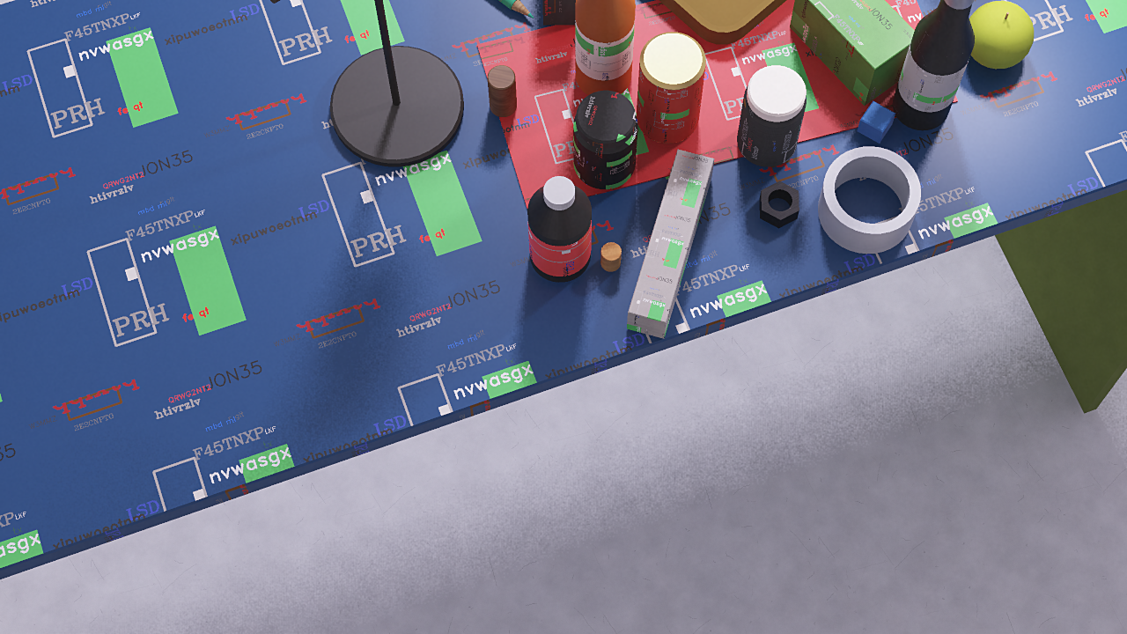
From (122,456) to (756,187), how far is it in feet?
2.285

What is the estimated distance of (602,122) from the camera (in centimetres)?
188.6

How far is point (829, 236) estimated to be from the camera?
1.953 meters

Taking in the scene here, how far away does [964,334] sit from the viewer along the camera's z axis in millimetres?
2846

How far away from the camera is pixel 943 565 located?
2710mm

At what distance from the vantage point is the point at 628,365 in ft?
9.283

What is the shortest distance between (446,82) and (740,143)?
1.034 ft

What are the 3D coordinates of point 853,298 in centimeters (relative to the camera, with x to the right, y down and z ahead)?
(43.6, -2.7, 286.9)

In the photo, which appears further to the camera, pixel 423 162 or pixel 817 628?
pixel 817 628

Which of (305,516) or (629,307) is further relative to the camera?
(305,516)

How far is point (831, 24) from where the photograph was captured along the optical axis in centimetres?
196.0

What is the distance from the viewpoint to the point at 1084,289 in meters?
2.646

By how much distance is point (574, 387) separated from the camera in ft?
9.242

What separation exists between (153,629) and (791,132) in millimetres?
1273

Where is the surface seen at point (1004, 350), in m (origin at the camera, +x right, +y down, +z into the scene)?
(0.655, 0.050, 2.836)

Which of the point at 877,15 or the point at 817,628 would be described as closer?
the point at 877,15

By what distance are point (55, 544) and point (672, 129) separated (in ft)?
2.424
